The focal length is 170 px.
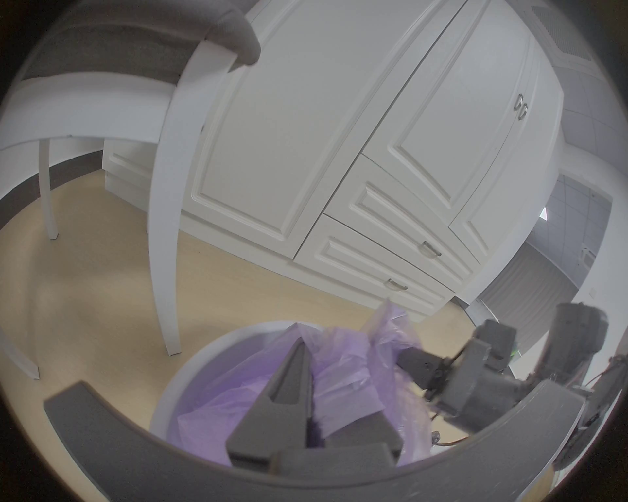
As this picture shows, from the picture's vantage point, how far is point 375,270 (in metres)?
0.568

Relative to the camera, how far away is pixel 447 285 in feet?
2.086

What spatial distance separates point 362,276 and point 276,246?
0.312m

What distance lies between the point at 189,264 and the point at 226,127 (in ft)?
1.203

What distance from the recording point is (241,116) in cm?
31.0

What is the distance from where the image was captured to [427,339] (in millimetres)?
727

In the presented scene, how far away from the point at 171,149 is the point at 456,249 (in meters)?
0.788

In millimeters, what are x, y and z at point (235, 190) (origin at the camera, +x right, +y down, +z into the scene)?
(-205, -162, 409)

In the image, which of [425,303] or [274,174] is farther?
[425,303]

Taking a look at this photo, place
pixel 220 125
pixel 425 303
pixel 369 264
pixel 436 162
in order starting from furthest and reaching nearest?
pixel 425 303 → pixel 369 264 → pixel 436 162 → pixel 220 125

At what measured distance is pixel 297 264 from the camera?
1.804 feet

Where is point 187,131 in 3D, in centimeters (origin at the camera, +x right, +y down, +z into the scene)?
(-8.0, -7.7, 7.7)

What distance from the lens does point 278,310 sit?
45.3 cm

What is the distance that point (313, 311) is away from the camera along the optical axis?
1.700 feet

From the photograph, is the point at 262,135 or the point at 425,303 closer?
the point at 262,135

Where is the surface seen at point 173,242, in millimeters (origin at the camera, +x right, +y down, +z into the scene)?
(-120, -9, 120)

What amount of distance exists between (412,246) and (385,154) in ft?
1.020

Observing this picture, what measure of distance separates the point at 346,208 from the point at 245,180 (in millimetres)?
275

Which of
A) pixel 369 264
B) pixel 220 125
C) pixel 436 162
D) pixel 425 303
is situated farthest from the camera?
pixel 425 303

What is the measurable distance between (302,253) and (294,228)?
8.7 cm

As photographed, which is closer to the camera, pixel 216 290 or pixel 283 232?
pixel 216 290

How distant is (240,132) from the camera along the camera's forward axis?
331mm

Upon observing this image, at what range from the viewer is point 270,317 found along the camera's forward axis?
42.2 cm
